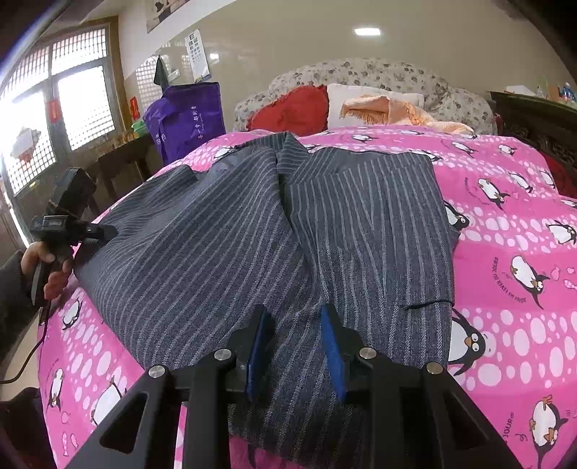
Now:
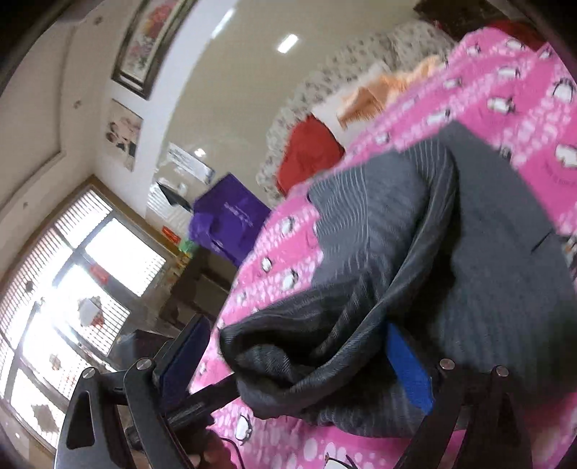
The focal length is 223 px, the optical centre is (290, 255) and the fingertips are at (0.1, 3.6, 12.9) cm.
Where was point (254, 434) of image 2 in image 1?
[76, 324]
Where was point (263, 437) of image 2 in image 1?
[81, 330]
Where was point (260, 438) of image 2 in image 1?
[78, 330]
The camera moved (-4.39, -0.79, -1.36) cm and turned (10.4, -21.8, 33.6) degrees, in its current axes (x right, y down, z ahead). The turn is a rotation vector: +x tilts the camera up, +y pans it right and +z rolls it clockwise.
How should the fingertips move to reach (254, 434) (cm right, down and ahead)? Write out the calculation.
Match in image 1: (76, 324)
Lens distortion: too large to triangulate
Depth by eye ≈ 21.5 cm
Right of the camera ≈ -4.6 cm
Down from the camera ≈ 23.1 cm
Offset = (right, down, depth) − fingertips = (-4.6, 23.1, 21.5) − (0.1, 3.6, 12.9) = (-4.7, 19.5, 8.6) cm
Is that point where the fingertips would close? no
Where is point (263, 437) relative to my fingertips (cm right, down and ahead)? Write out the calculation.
Match in image 1: (81, 330)
Lens distortion: too large to triangulate
Depth by eye ≈ 20.0 cm
Right of the camera ≈ -3.2 cm
Down from the camera ≈ 21.8 cm
Offset = (right, down, depth) − fingertips = (-3.2, 21.8, 20.0) − (0.1, 3.6, 12.9) = (-3.3, 18.2, 7.1) cm
Is that point where the fingertips would close? no
